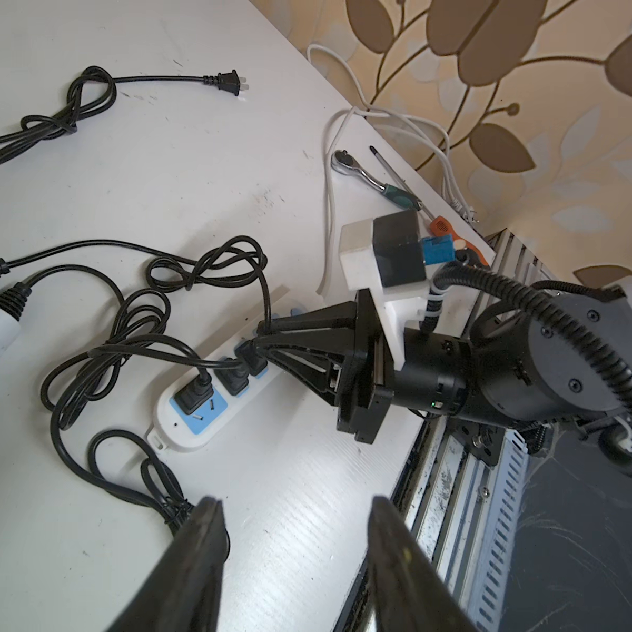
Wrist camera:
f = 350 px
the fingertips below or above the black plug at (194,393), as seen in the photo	below
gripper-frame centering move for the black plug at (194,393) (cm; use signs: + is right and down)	(-8.0, 8.9)
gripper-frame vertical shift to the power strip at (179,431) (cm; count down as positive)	10.9
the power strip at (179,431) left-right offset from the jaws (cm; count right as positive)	-8.9
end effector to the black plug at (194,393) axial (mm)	159
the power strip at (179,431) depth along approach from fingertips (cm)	14.2
